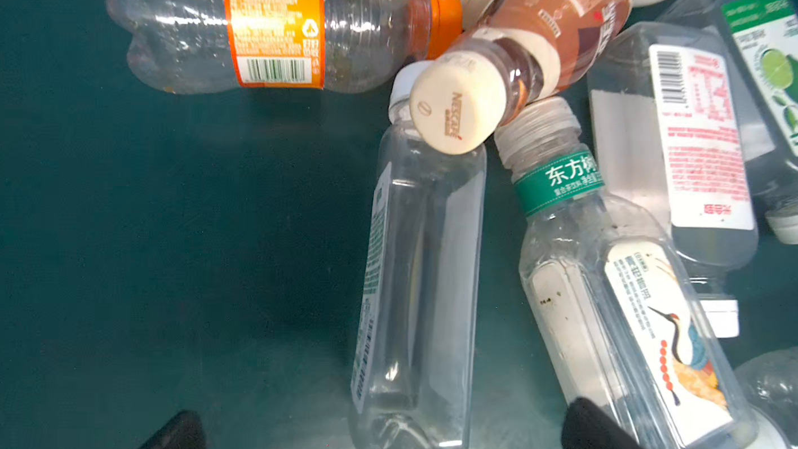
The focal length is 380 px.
Judging by the camera view, is the bottle @ (231, 16) within 0.2 metres of the gripper's fingertips, straight-line?
Options: Yes | No
Yes
To bring the white cap @ (460, 91) over to the bottle @ (231, 16), does the robot need to move it down or up in the image?
Options: down | up
up
Suppose the white cap @ (460, 91) doesn't move. Would the gripper need to move left to come in line with it?
Options: No | Yes
No
